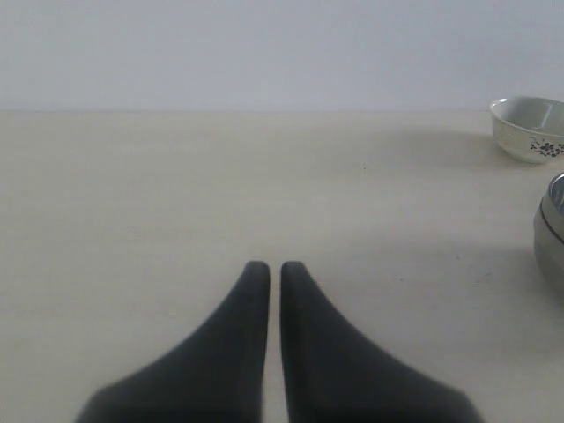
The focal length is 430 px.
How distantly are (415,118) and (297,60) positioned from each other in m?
0.20

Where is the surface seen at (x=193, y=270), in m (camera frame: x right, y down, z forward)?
(-0.078, 0.070, 0.389)

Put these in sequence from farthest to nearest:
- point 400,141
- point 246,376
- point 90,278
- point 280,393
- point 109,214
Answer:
point 400,141, point 109,214, point 90,278, point 280,393, point 246,376

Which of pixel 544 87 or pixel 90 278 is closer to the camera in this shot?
pixel 90 278

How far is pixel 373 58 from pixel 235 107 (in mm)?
218

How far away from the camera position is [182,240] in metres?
0.42

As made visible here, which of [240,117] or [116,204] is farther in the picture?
[240,117]

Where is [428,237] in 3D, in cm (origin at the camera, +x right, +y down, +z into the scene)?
(14.7, 4.5, 43.1)

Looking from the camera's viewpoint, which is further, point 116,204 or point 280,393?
point 116,204

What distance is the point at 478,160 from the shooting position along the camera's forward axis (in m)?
0.56

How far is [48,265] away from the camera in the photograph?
1.286 ft

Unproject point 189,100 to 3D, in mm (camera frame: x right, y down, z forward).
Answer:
(-139, -140, 667)

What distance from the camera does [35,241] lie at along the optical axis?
418 mm

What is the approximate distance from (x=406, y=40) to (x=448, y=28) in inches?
2.31

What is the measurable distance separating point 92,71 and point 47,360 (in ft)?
1.49

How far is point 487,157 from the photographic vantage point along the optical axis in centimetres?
56.7

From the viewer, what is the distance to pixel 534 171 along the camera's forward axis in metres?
0.54

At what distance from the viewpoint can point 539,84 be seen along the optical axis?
2.181 ft

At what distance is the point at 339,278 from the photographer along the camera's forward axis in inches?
15.04

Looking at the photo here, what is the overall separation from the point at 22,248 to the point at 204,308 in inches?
7.60

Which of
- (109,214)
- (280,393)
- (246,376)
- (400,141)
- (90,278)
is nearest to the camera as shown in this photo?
(246,376)

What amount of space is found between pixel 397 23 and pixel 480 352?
454 millimetres

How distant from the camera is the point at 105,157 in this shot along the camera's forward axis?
555 millimetres
